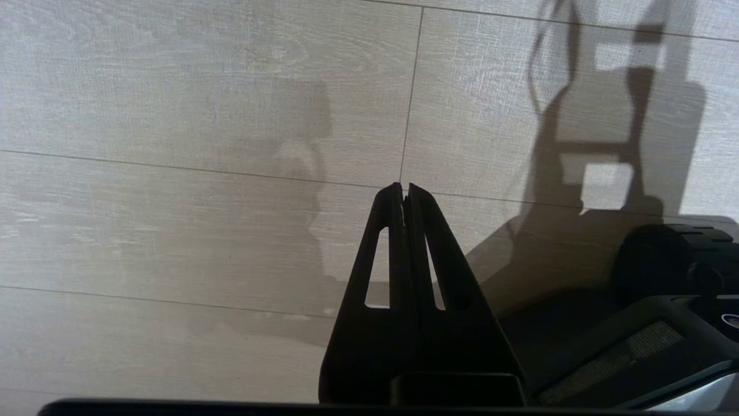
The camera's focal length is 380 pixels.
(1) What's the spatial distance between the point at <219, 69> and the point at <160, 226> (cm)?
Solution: 21.6 centimetres
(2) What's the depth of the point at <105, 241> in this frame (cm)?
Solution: 48.8 centimetres
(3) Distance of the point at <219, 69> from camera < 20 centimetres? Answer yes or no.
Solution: no
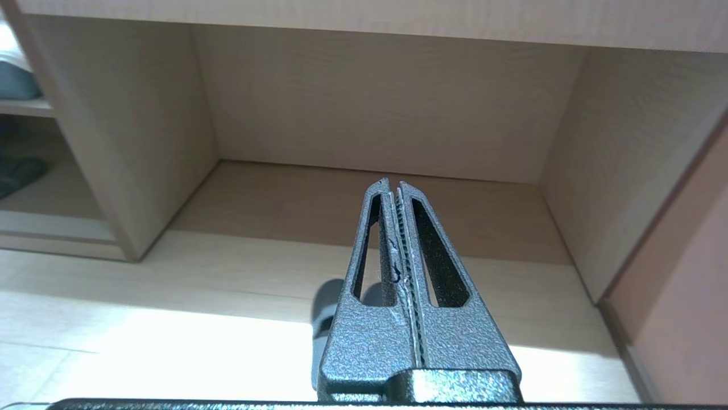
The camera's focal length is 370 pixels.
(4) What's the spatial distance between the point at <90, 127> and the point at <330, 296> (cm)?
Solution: 62.9 centimetres
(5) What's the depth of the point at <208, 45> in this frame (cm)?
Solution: 113.5 centimetres
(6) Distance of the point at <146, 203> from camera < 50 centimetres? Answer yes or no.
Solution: no
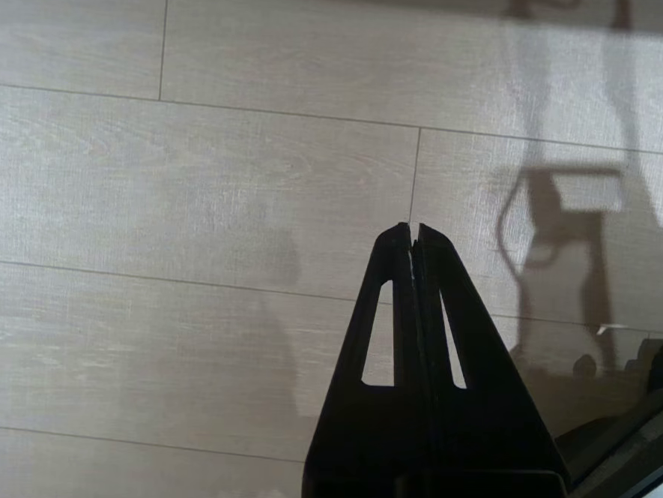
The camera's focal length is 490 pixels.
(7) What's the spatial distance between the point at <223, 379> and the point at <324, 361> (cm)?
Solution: 12.0 centimetres
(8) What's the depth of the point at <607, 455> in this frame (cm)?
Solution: 34.5 centimetres
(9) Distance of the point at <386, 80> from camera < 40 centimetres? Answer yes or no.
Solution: no
